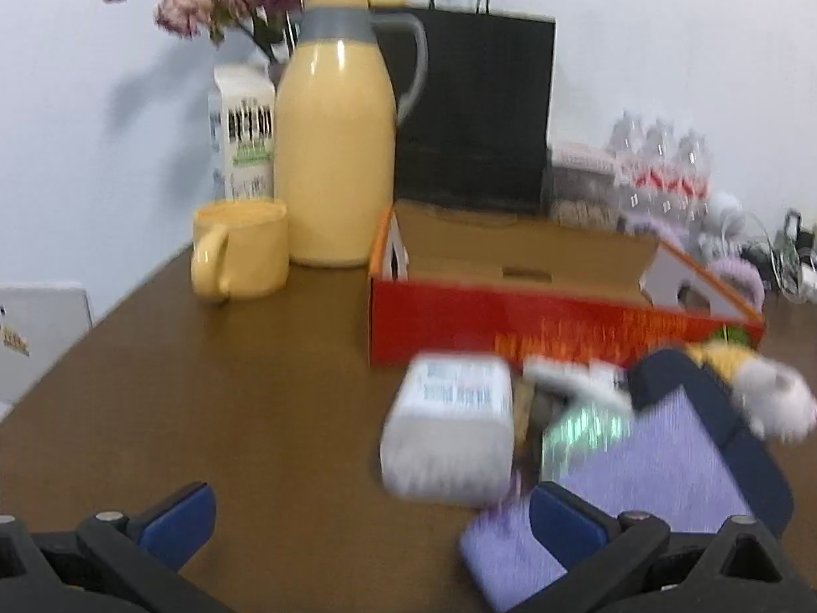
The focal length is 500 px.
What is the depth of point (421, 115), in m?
0.591
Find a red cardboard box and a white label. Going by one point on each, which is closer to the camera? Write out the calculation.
Red cardboard box: at (616, 303), depth ~ 31.0 cm
White label: at (444, 386), depth ~ 26.3 cm
Compare the depths: 26.3 < 31.0
Closer: white label
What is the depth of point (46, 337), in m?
0.925
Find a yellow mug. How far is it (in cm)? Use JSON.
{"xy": [238, 238], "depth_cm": 42.6}
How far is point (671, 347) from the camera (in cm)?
25.3
